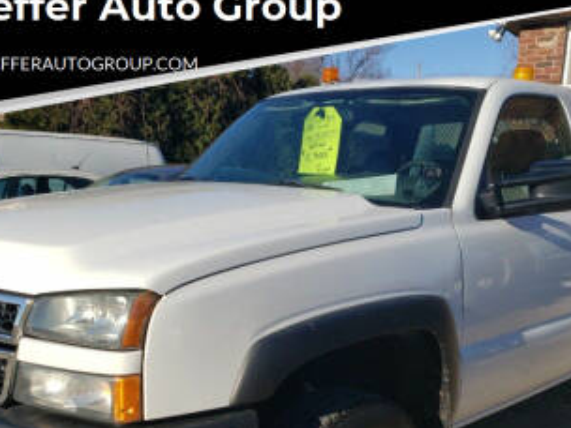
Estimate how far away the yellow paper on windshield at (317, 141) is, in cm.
324.3
